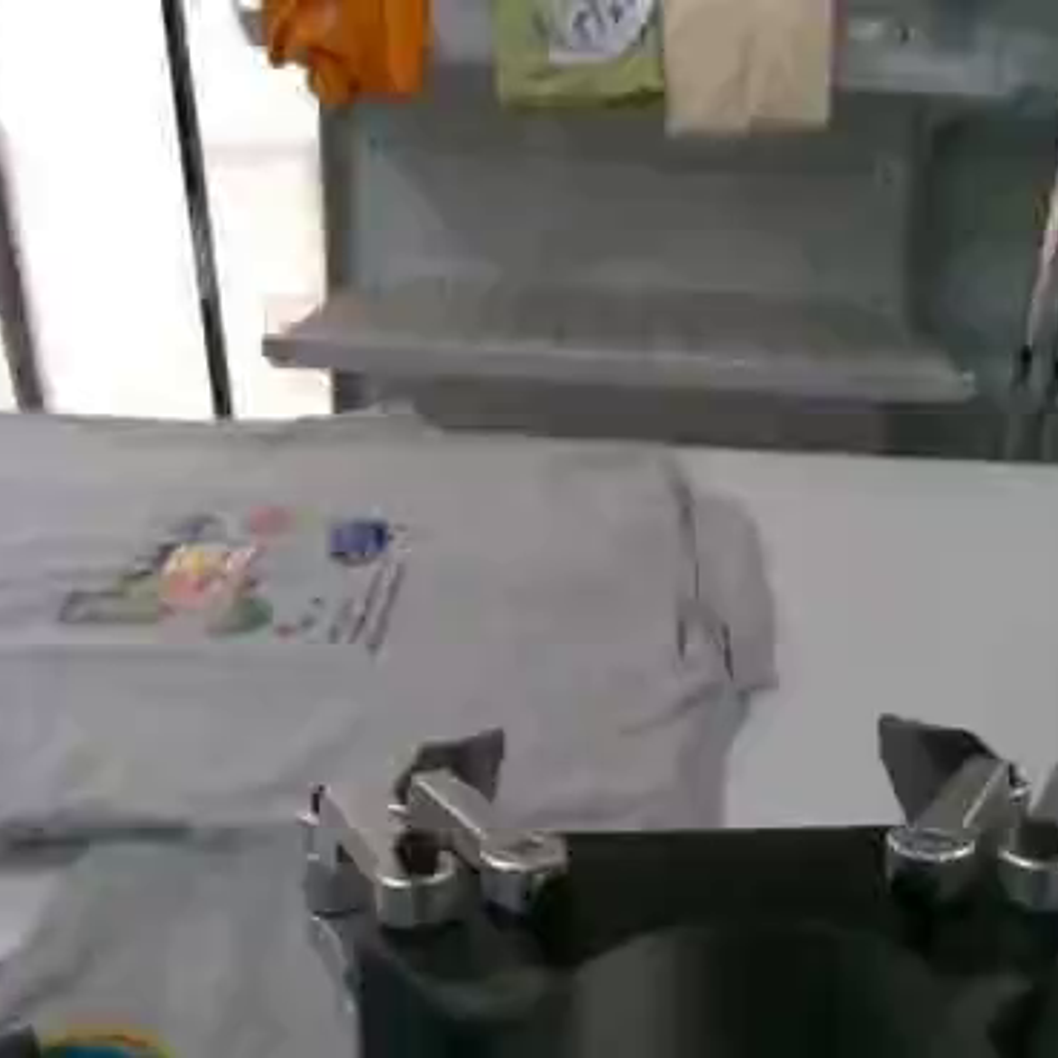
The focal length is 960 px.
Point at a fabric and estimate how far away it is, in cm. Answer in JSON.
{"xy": [751, 50], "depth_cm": 106.9}
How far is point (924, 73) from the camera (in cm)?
109.8
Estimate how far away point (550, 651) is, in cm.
42.7
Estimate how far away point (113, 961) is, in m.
0.258
